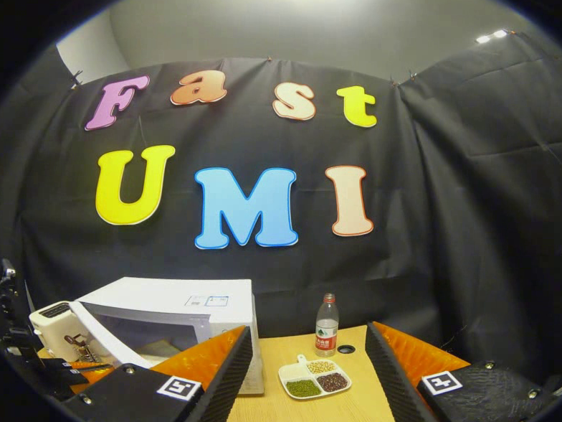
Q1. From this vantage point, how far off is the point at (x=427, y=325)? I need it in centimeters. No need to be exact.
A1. Close to 69 cm.

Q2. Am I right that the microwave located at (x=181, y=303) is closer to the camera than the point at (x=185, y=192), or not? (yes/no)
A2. yes

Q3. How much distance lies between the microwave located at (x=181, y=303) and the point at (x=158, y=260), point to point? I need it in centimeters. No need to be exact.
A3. Roughly 33 cm.

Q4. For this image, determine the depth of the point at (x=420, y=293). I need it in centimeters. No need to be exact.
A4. The camera is 76 cm from the point at (x=420, y=293).

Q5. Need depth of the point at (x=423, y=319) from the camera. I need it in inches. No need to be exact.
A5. Roughly 28 in.

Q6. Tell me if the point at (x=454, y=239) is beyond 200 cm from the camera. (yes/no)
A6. no

